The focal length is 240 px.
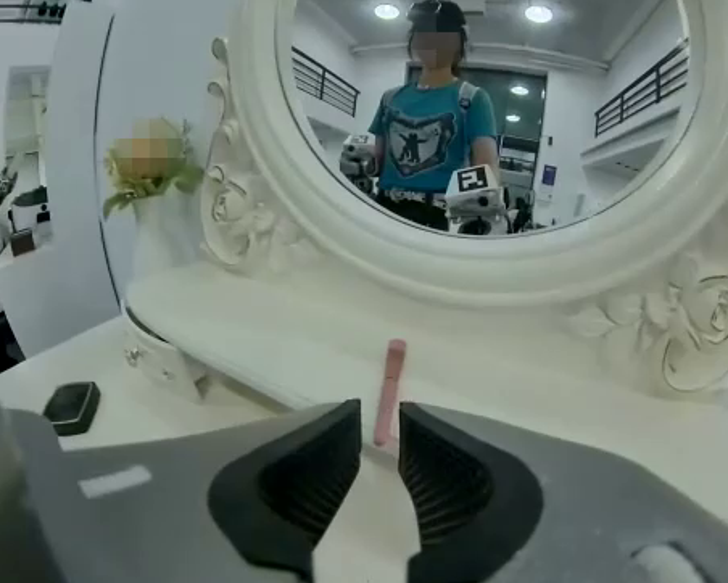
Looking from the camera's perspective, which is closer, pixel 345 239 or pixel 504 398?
pixel 504 398

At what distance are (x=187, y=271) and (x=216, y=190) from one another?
5.33 inches

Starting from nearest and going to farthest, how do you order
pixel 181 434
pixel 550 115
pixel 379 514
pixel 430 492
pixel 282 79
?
1. pixel 430 492
2. pixel 379 514
3. pixel 181 434
4. pixel 282 79
5. pixel 550 115

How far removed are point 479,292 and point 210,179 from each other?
0.348 meters

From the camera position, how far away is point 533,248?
0.154m

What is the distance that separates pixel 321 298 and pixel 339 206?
103 millimetres

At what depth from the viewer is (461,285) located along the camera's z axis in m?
0.179

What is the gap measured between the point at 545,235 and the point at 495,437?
0.160m

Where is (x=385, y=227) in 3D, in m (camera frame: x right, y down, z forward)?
(0.018, -0.053, 0.197)

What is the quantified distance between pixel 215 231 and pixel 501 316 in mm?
362

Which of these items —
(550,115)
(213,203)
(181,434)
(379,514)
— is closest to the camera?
(379,514)

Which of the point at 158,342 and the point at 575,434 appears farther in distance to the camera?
the point at 158,342

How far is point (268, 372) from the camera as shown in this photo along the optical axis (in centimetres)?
17.0

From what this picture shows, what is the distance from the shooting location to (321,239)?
0.224 m

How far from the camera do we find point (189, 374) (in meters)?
0.213

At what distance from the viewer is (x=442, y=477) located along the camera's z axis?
7.4cm

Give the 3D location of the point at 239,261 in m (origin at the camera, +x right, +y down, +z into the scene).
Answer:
(-0.165, -0.039, 0.304)

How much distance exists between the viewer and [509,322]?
177 millimetres

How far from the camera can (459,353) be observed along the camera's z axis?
0.662ft

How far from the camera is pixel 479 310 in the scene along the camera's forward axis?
0.185m

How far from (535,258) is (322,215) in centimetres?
17.7

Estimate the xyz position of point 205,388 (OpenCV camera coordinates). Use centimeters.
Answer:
(-17.6, 10.8, 23.6)
